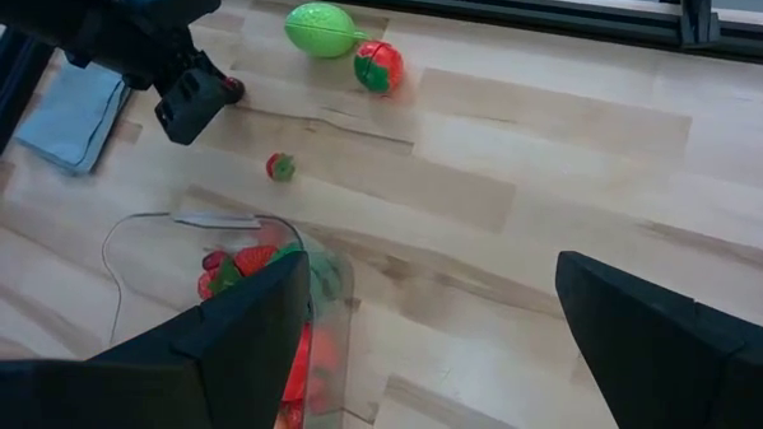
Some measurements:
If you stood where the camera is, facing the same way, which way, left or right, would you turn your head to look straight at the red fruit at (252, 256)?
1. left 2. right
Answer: 1
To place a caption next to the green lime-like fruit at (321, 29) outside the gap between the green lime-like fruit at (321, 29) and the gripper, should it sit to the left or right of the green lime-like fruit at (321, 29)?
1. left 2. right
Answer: 1
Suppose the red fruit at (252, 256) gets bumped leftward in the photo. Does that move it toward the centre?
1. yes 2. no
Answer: 2
